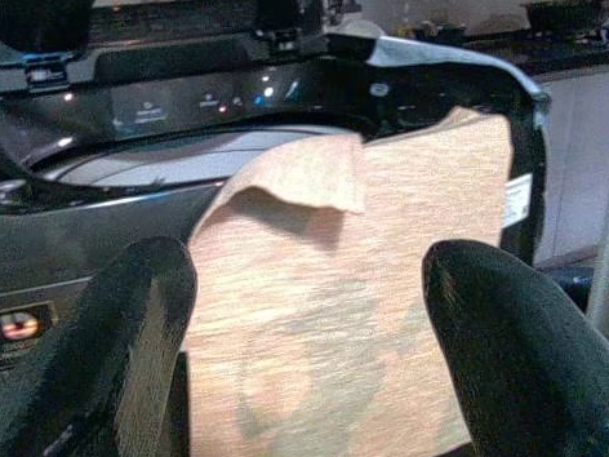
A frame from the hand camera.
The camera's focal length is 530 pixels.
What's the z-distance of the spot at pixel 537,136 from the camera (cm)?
About 48.4 cm.

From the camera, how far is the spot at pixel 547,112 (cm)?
Looks like 48.2 cm.

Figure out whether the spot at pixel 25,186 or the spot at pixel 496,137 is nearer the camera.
It's the spot at pixel 25,186.

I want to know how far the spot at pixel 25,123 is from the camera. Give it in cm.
47.7 cm or so.

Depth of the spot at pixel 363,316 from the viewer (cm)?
The spot at pixel 363,316 sits about 43.2 cm away.

